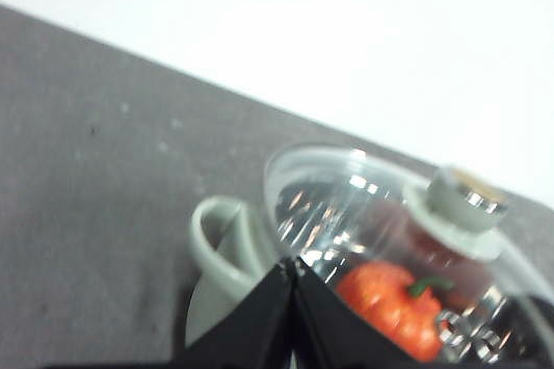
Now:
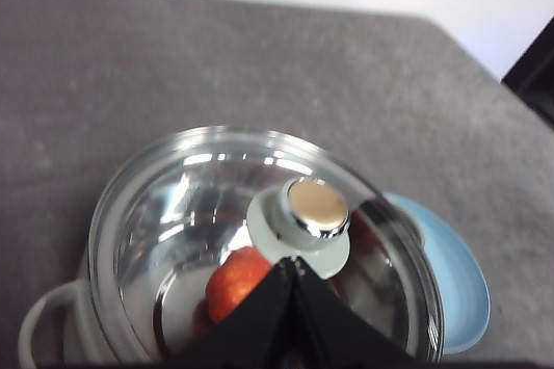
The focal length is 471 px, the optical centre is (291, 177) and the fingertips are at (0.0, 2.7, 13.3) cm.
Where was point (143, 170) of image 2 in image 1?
[298, 166]
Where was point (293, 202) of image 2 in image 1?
[453, 175]
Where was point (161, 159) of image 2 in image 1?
[314, 162]
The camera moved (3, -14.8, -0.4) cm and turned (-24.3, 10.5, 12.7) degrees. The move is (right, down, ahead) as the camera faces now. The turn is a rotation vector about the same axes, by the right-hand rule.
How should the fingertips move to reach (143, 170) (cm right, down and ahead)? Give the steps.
In image 1: (298, 166)
Lens distortion: small
With the camera's turn undone = (298, 166) rotated by (24.3, -10.5, -12.7) degrees = (179, -41)
Shift in y = -41 - 170 = -211 px
Pixels from centre = -41 - 177 = -218 px
Depth = (focal length · move down - pixels from centre · move ahead) / shift = (471 · (-14.8) - (-218) · (-0.4)) / (-211) = (-6970.8 - 87.2) / (-211) = -7058 / (-211) = 33.5 cm
Right of the camera = (x - centre x) · depth / focal length = (143 - 291) · 33.5 / 471 = -10.5 cm
Down from the camera = (y - centre y) · depth / focal length = (170 - 177) · 33.5 / 471 = -0.5 cm
Offset = (right, down, depth) - fingertips = (-10.5, -0.5, 33.5) - (0.0, 2.7, 13.3) = (-10.5, -3.2, 20.2) cm
Between the fingers? no
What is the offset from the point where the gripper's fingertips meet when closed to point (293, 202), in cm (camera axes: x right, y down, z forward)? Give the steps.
In image 1: (453, 175)
Lens distortion: small
With the camera's turn undone = (453, 175) rotated by (24.3, -10.5, -12.7) degrees = (345, -62)
Shift in y = -62 - 202 = -264 px
Pixels from centre = -62 - 177 = -239 px
Depth = (focal length · move down - pixels from centre · move ahead) / shift = (471 · (-14.8) - (-239) · (-0.4)) / (-264) = (-6970.8 - 95.6) / (-264) = -7066.4 / (-264) = 26.8 cm
Right of the camera = (x - centre x) · depth / focal length = (293 - 291) · 26.8 / 471 = 0.1 cm
Down from the camera = (y - centre y) · depth / focal length = (202 - 177) · 26.8 / 471 = 1.4 cm
Offset = (right, down, depth) - fingertips = (0.1, 1.4, 26.8) - (0.0, 2.7, 13.3) = (0.1, -1.3, 13.5) cm
Between the fingers? no
